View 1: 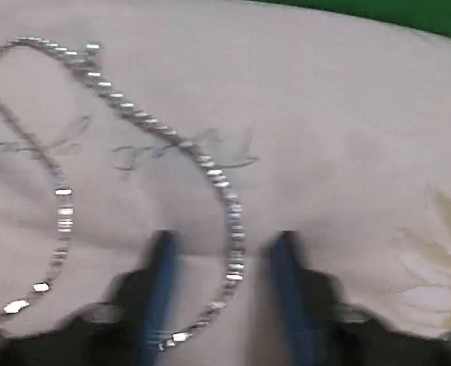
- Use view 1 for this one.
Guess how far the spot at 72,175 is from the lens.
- 11.4 centimetres.
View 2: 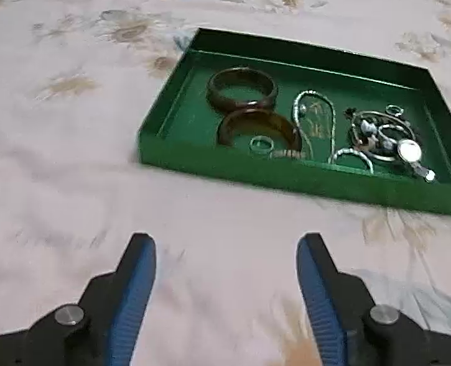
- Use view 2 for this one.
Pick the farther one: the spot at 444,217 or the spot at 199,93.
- The spot at 199,93.
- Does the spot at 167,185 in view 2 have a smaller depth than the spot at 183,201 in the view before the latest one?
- No.
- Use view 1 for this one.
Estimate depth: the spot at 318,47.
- 15.2 centimetres.
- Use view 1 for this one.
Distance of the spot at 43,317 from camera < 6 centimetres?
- No.
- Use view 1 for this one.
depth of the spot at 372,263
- 11.1 centimetres.
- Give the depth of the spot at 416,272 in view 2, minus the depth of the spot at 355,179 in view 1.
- 13.2 centimetres.
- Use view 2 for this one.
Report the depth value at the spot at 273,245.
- 27.0 centimetres.
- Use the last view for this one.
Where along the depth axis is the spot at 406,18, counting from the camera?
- 62.6 centimetres.
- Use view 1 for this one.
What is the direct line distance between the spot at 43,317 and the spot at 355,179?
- 10.6 centimetres.
